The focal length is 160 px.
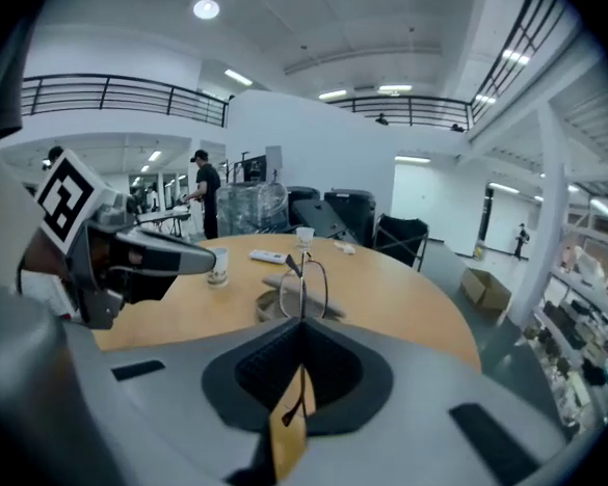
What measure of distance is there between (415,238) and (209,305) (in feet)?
5.138

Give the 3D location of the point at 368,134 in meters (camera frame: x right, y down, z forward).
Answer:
(0.927, -1.552, 1.894)

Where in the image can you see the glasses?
(302,282)

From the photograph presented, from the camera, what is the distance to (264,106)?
2656 millimetres

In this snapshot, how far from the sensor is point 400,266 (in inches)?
21.64

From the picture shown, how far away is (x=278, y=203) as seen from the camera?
1438mm

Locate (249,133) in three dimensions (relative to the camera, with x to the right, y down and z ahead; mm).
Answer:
(-1205, -2467, 2993)

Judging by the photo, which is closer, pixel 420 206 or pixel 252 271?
pixel 252 271

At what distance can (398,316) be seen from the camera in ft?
0.963

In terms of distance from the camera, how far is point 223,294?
33.0 cm

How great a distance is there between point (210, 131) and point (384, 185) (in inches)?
169.62

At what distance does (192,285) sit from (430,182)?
4.926m

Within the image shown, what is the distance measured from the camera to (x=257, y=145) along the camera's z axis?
115.51 inches

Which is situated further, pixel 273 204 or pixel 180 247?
pixel 273 204

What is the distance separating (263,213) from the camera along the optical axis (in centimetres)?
135.4

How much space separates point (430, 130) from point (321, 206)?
3.405 m

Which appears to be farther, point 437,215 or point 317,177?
point 437,215

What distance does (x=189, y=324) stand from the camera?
0.756 feet
